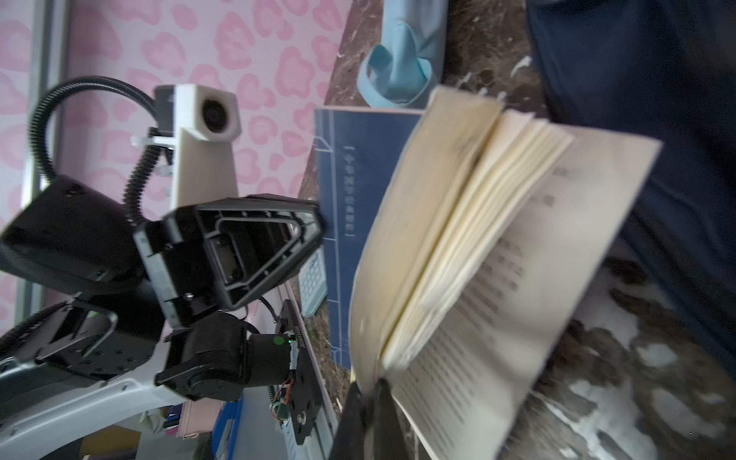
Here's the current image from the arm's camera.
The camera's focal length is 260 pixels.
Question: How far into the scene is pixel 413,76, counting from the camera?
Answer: 0.195 m

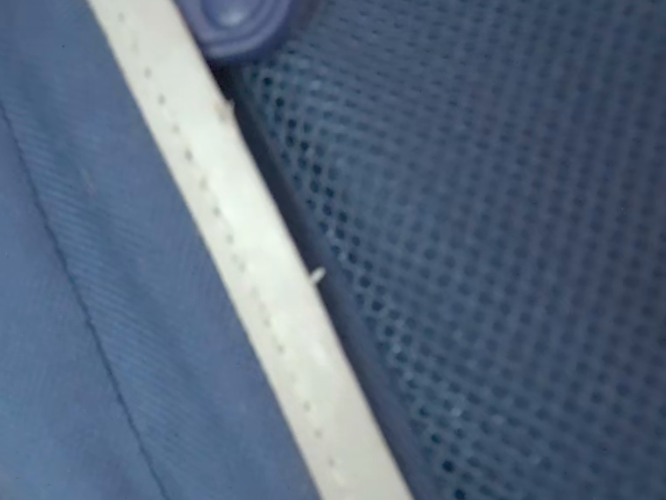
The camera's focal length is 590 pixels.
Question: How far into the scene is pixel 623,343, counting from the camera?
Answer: 0.071 m

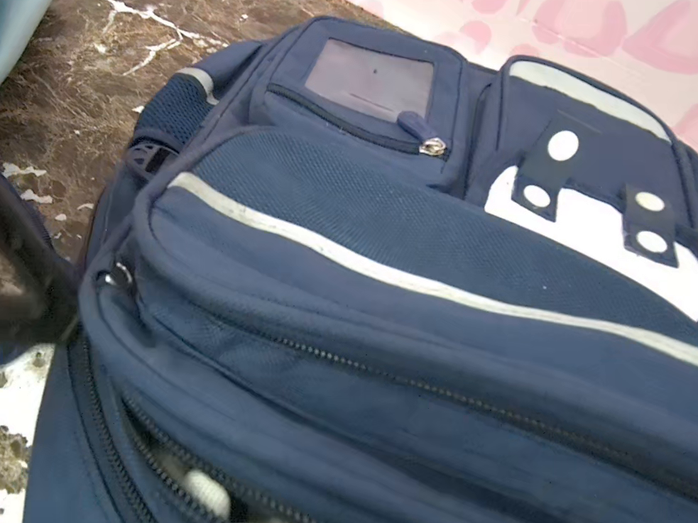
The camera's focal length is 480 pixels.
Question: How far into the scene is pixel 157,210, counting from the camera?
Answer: 0.150 m

